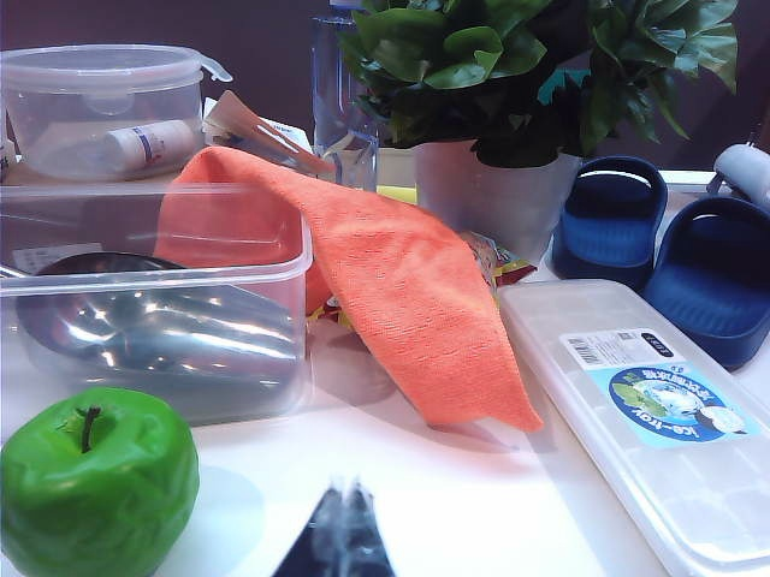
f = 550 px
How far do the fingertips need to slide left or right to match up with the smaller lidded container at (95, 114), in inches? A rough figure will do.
Measured sideways from the fingers, the position of the smaller lidded container at (95, 114) is 8 inches left.

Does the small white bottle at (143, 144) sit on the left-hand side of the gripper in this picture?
yep

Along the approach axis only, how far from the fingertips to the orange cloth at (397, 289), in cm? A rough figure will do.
Looking down the gripper's axis, the fingertips are behind the orange cloth at (397, 289) by 22 centimetres.

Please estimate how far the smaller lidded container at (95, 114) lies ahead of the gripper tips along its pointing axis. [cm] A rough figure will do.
The forward offset of the smaller lidded container at (95, 114) from the gripper's fingertips along the approach axis is 34 centimetres.

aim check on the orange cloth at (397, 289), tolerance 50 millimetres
nope

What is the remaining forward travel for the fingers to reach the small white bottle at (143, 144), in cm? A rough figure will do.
The along-axis distance from the fingertips to the small white bottle at (143, 144) works out to 35 centimetres.

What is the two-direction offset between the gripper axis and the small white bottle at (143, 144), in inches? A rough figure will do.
The sideways and vertical offset from the gripper's axis to the small white bottle at (143, 144) is 7 inches left and 2 inches down.

